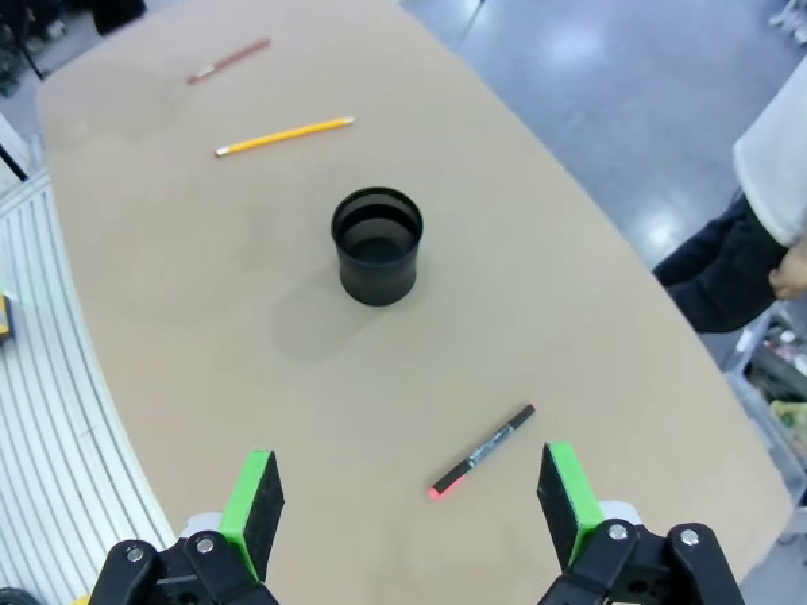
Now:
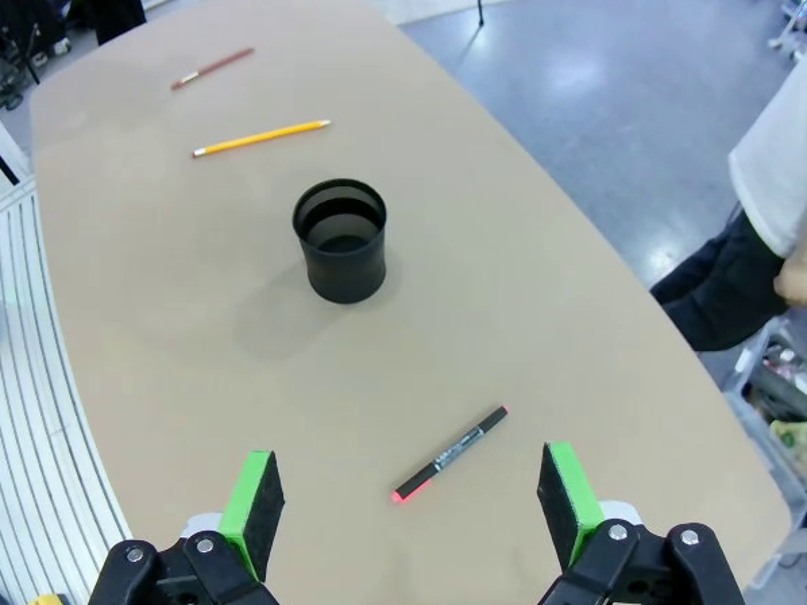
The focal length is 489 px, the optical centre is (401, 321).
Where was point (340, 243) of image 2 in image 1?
[372, 245]
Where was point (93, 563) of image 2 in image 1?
hidden
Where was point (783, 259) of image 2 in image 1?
[787, 249]
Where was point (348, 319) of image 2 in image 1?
[383, 321]
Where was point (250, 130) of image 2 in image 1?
[271, 127]
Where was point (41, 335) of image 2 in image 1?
[61, 336]
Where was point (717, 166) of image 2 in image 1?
[719, 145]
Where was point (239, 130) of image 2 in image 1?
[260, 127]
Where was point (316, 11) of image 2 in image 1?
[330, 0]
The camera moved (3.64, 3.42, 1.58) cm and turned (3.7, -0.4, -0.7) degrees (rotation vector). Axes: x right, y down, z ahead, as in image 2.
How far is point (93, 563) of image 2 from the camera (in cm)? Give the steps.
Match in image 1: hidden, so can't triangulate
Estimated depth: about 48.6 cm
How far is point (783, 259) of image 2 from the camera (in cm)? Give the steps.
Match in image 1: (787, 249)
Lens distortion: too large to triangulate
Estimated depth: about 69.9 cm
